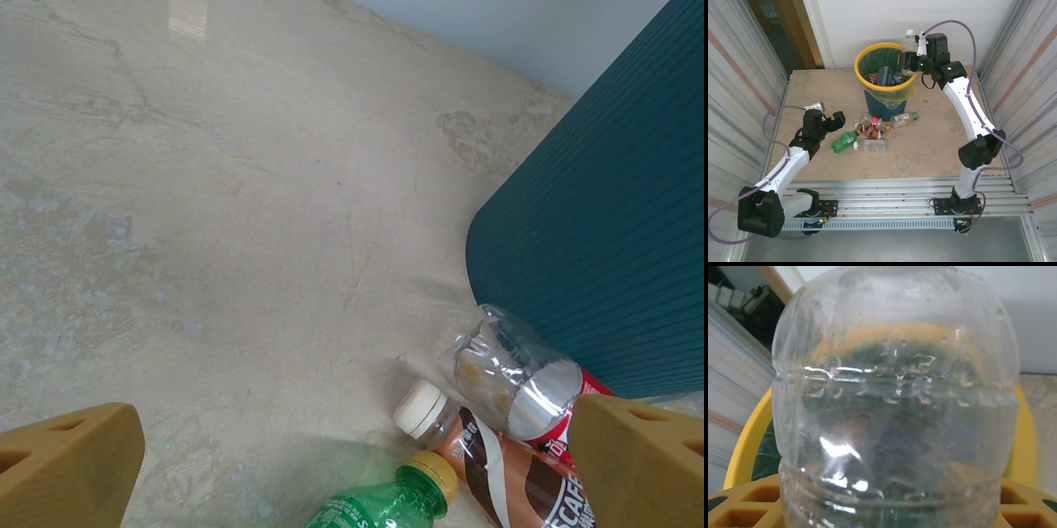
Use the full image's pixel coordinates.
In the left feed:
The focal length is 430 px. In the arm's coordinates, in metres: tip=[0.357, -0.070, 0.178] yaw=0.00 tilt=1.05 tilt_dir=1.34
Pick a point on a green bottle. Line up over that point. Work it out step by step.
Green bottle: at (385, 506)
Where the gripper would land: (235, 478)
Error right in the image ≈ 0.064 m
Error up in the image ≈ -0.013 m
Image right, in the arm's axes = (cos(yaw), sin(yaw)) = (cos(0.00), sin(0.00)) = (1.000, 0.000)
Image up, in the arm's axes = (-sin(yaw), cos(yaw)) = (0.000, 1.000)
Move = error right * image right + error up * image up = 0.064 * (1.000, 0.000) + (-0.013) * (0.000, 1.000) = (0.064, -0.013) m
Goal = tip + move = (0.357, -0.070) + (0.064, -0.013) = (0.421, -0.083) m
Length of the move = sqrt(0.064^2 + (-0.013)^2) = 0.065 m
Lined up already (within 0.02 m)? 0.065 >= 0.02, so no
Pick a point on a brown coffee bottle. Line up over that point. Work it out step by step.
Brown coffee bottle: at (517, 473)
Where the gripper would land: (235, 478)
Error right in the image ≈ 0.141 m
Error up in the image ≈ 0.004 m
Image right, in the arm's axes = (cos(yaw), sin(yaw)) = (cos(0.00), sin(0.00)) = (1.000, 0.000)
Image up, in the arm's axes = (-sin(yaw), cos(yaw)) = (0.000, 1.000)
Move = error right * image right + error up * image up = 0.141 * (1.000, 0.000) + 0.004 * (0.000, 1.000) = (0.141, 0.004) m
Goal = tip + move = (0.357, -0.070) + (0.141, 0.004) = (0.498, -0.066) m
Length of the move = sqrt(0.141^2 + 0.004^2) = 0.141 m
Lined up already (within 0.02 m)? 0.141 >= 0.02, so no
